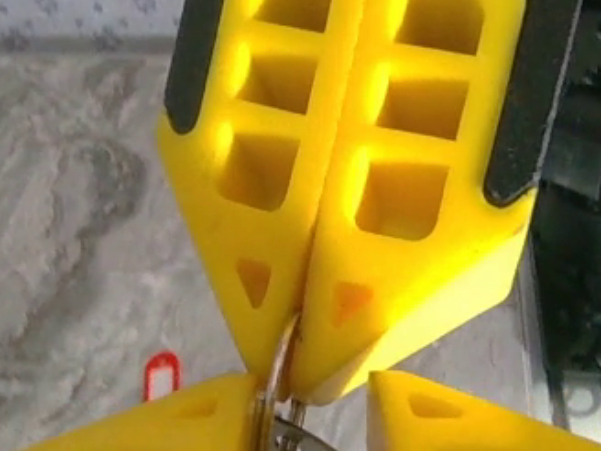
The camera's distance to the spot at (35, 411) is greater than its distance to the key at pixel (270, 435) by 35.5 cm.
